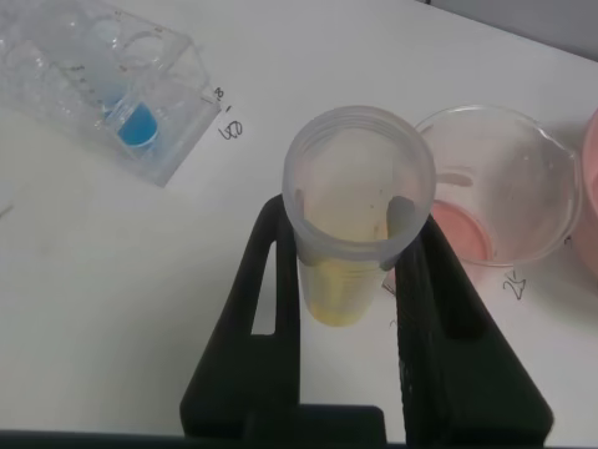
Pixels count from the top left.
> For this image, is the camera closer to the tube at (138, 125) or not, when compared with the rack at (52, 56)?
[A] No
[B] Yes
A
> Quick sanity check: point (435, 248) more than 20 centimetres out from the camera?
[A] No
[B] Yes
A
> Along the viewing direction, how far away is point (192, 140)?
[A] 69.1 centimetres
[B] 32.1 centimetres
B
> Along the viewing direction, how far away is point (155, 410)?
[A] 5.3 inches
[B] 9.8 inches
B
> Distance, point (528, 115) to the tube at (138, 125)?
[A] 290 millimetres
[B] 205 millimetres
A
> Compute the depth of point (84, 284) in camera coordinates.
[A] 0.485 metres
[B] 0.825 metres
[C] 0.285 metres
C
